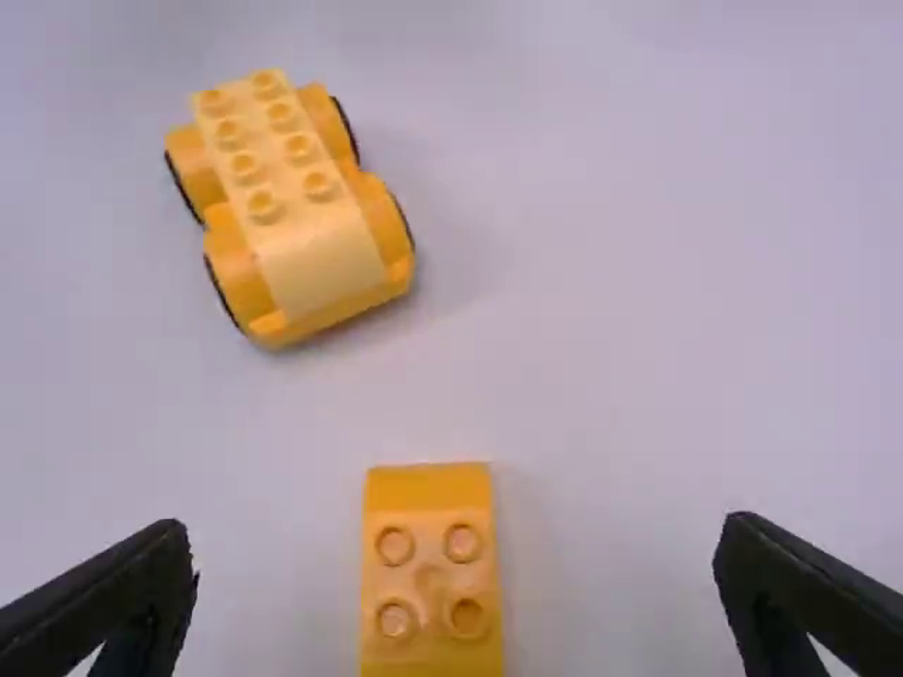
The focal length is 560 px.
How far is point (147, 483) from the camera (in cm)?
15.8
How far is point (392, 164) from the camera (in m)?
0.215
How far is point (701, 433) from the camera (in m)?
0.163
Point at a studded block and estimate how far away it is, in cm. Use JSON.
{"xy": [431, 571], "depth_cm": 12.3}
